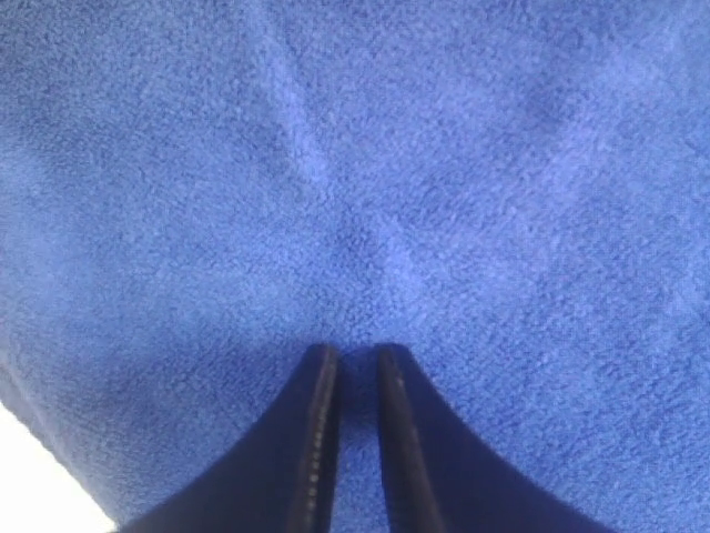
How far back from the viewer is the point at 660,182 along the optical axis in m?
0.107

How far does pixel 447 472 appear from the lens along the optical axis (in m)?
0.072

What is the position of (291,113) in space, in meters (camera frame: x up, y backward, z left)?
(0.027, -0.114, 0.013)

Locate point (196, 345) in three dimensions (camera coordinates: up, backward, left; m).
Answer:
(-0.023, -0.122, 0.035)

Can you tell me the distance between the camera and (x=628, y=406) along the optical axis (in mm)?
116

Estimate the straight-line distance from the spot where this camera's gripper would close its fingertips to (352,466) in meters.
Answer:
0.017

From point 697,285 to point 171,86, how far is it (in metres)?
0.115

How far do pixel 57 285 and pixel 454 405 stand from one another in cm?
9.2

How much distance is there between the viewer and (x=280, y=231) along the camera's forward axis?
0.118 metres

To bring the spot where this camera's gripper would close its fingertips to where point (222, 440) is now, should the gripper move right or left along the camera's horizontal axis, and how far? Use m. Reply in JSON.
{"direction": "left", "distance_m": 0.031}

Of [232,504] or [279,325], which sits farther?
[279,325]

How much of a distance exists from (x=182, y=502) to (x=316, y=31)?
8.7 cm

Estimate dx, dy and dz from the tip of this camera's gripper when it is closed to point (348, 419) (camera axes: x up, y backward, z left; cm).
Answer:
(-0.5, -0.2, 0.3)

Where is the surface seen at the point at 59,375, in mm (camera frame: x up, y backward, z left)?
(-30, -127, 68)

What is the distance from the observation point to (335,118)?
114 millimetres

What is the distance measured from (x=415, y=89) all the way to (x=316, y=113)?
0.021 meters

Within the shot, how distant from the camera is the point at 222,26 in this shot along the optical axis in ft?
0.368

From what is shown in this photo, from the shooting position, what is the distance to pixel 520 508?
0.063 m

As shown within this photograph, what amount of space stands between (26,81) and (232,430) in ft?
0.289

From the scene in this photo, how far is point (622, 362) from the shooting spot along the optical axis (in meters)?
0.115

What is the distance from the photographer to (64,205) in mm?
121

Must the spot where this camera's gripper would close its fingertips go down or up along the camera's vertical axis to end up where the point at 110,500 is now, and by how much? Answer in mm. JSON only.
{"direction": "down", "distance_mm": 28}

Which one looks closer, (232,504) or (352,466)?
(232,504)
